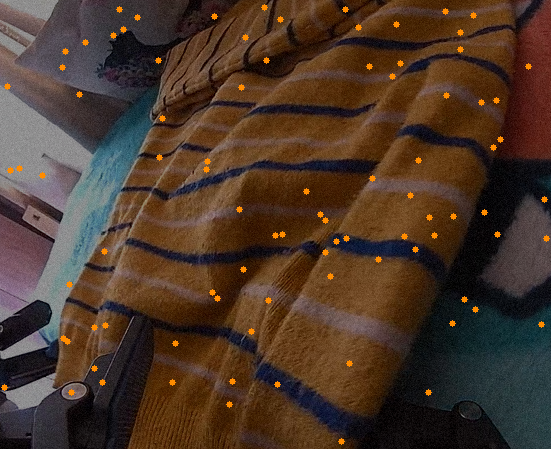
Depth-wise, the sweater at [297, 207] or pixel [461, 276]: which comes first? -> pixel [461, 276]
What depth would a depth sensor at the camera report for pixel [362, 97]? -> 137 millimetres
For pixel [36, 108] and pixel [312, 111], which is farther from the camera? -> pixel [36, 108]
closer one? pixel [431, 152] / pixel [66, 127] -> pixel [431, 152]
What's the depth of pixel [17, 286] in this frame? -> 1459 millimetres
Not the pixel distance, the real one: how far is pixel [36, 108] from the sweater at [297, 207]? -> 802 millimetres
